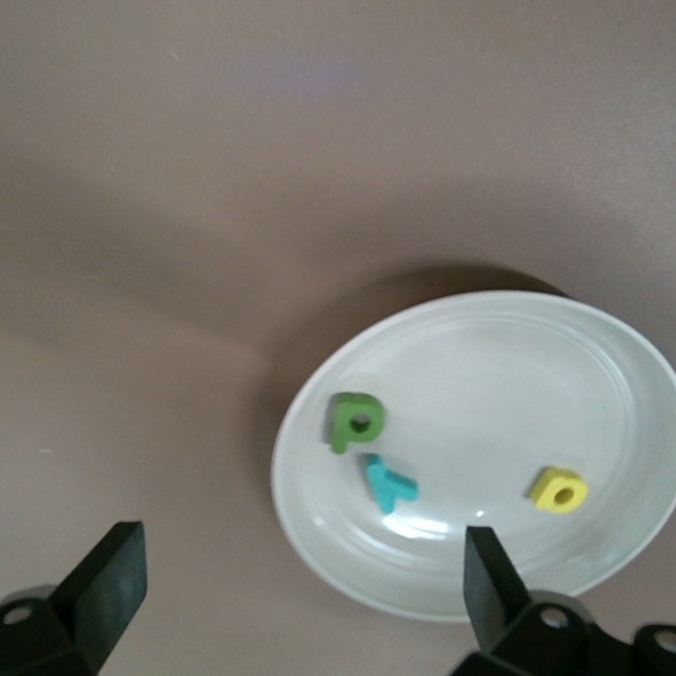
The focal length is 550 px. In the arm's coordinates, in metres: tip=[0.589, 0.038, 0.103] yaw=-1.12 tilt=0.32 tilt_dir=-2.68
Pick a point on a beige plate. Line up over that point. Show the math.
Beige plate: pixel (623, 380)
Spot straight below the gripper: (318, 389)
Error right in the picture ≈ 0.142 m
Error up in the picture ≈ -0.002 m
Picture right, in the arm's axes = (cos(yaw), sin(yaw)) = (cos(-1.12), sin(-1.12)) = (0.436, -0.900)
Picture up, in the arm's axes = (-sin(yaw), cos(yaw)) = (0.900, 0.436)
Move = error right · picture right + error up · picture up = 0.142 · (0.436, -0.900) + (-0.002) · (0.900, 0.436) = (0.060, -0.129) m
New position = tip + move = (0.589, 0.038) + (0.060, -0.129) = (0.649, -0.091) m
Length of the move = √(0.060² + (-0.129)²) = 0.142 m
Lined up already (within 0.02 m)? 0.142 ≥ 0.02, so no
